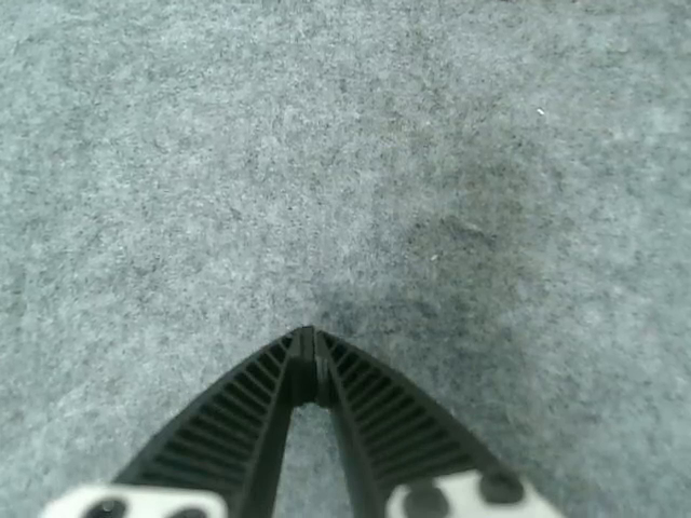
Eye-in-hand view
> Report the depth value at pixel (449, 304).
Its depth is about 16.1 centimeters.
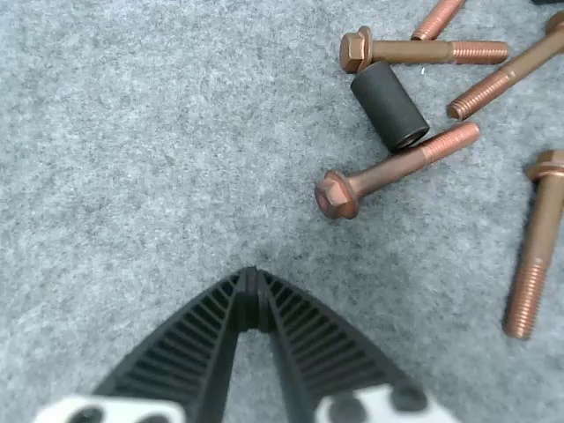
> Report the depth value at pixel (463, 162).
Its depth is about 16.9 centimeters.
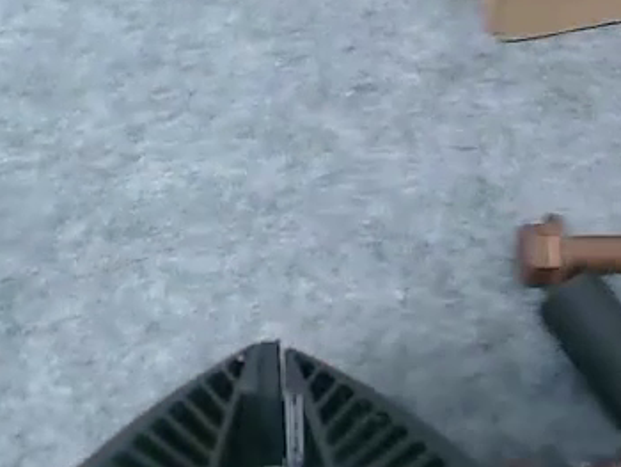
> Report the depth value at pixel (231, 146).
Its depth is about 24.2 centimeters.
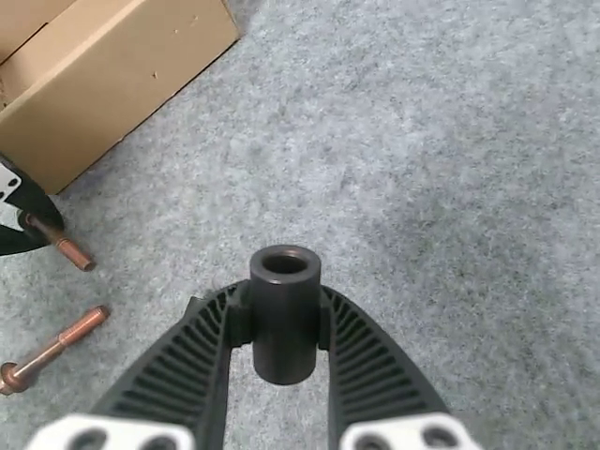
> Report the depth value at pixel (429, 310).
Its depth is about 21.2 centimeters.
